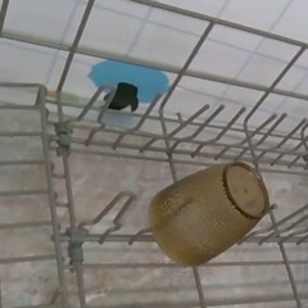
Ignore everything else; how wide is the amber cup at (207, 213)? 2.5 in
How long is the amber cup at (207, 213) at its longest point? 3.8 in
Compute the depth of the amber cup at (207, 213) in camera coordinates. 14.6 in
